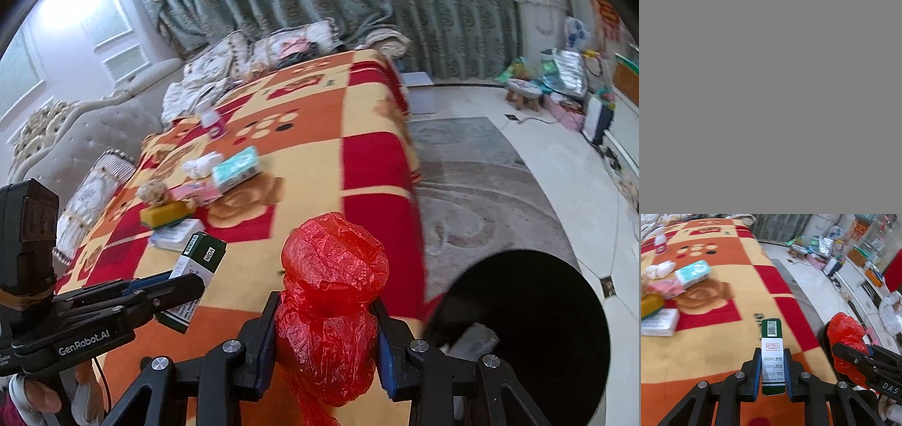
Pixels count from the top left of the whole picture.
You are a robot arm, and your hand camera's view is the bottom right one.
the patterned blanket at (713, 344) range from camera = 18 centimetres.
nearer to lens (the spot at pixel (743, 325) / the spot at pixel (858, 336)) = The spot at pixel (858, 336).
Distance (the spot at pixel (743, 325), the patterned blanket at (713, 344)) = 6 centimetres.
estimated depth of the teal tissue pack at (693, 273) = 21 centimetres.
